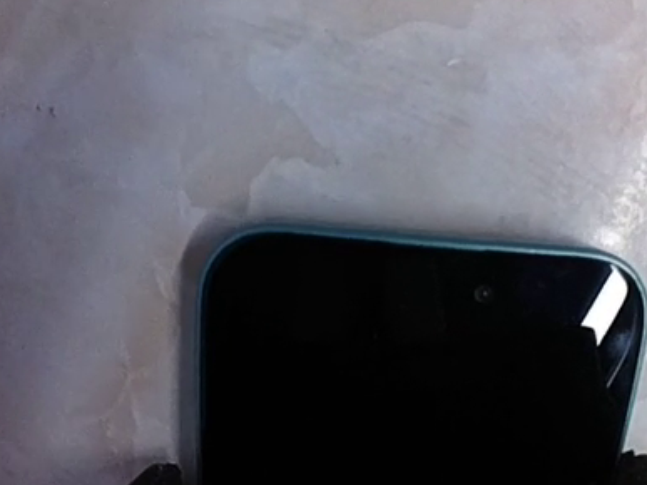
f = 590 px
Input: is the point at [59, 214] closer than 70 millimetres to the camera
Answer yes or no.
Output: no
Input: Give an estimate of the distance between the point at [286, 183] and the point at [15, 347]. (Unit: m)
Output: Straight line: 0.061 metres.
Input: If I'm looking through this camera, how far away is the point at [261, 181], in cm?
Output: Around 9.5 centimetres.
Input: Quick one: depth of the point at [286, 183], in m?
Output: Estimated at 0.094 metres.
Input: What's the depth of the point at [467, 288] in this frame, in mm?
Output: The point at [467, 288] sits about 92 millimetres away.
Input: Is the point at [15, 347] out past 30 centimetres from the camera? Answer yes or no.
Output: no
